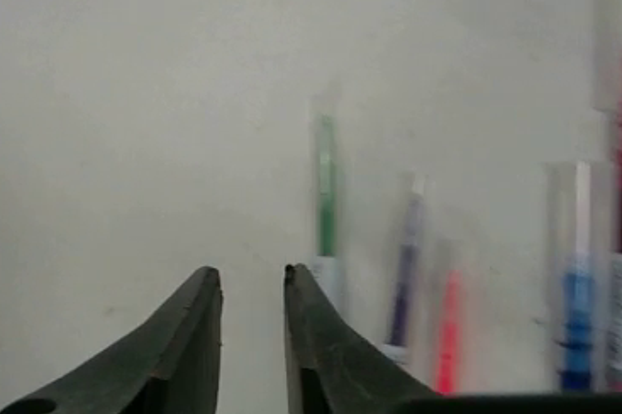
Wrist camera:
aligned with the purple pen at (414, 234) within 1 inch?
no
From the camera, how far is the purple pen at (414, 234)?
8.1 inches
